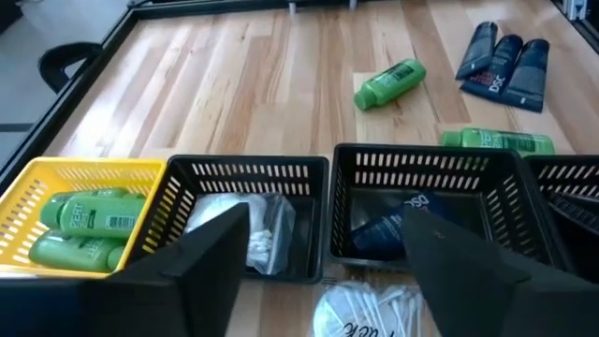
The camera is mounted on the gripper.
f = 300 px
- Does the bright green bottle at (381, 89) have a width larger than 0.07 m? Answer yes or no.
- No.
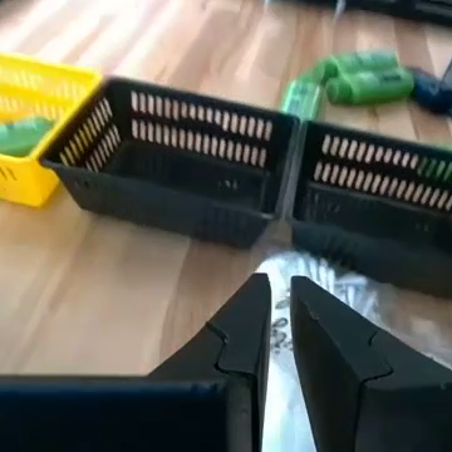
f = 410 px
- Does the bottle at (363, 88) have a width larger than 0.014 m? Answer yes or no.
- Yes.
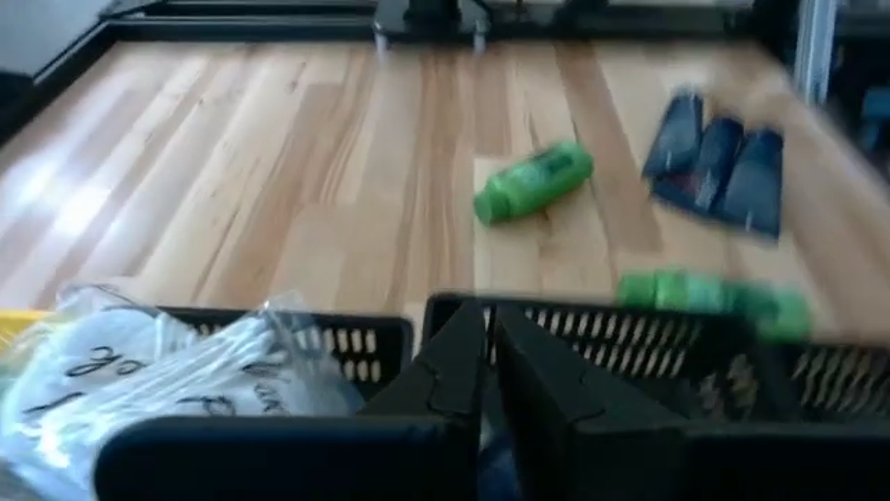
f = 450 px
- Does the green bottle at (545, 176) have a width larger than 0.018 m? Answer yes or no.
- Yes.
